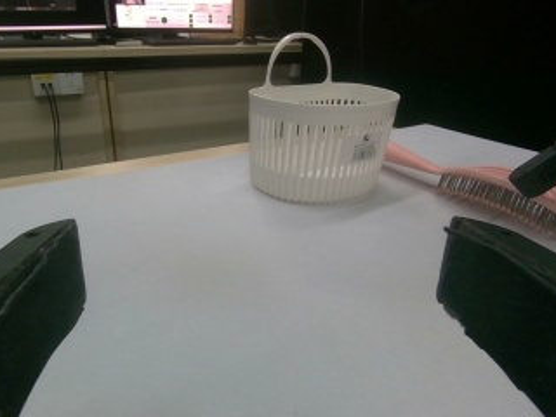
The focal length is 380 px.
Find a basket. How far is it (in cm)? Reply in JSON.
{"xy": [322, 143], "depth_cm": 34.6}
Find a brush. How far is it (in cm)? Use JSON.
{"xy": [506, 195], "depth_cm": 35.4}
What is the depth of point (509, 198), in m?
0.35
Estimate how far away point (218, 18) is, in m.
1.82
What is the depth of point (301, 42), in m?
1.54
